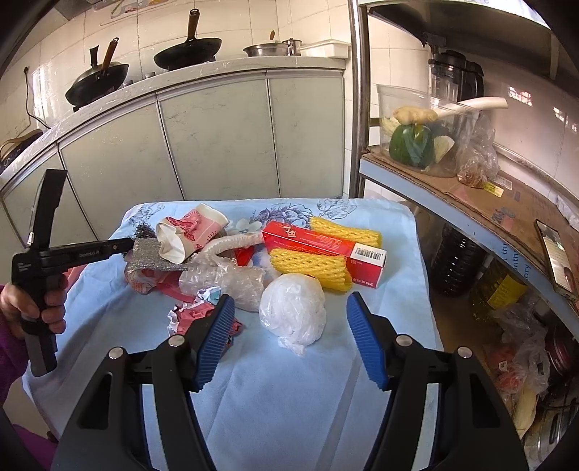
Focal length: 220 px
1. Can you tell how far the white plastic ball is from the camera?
~16.2 centimetres
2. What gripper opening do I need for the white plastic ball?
~5.9 centimetres
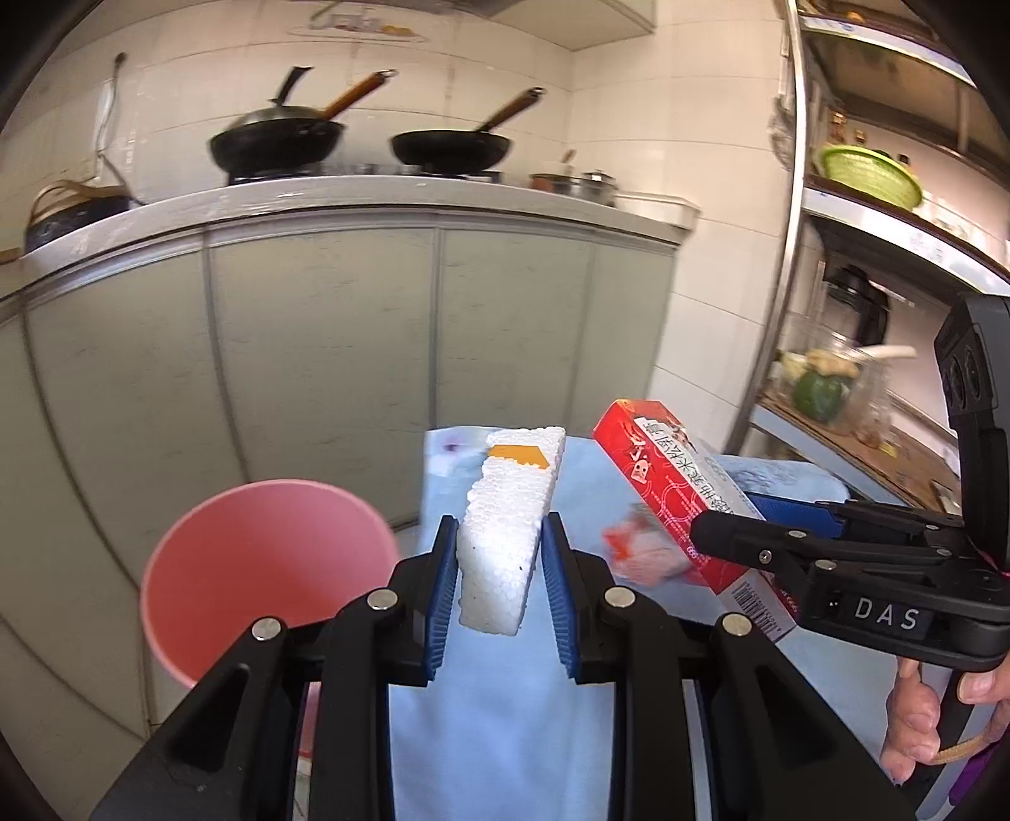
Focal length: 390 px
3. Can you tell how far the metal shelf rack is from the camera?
~45.1 centimetres
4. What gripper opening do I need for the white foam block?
~2.5 centimetres
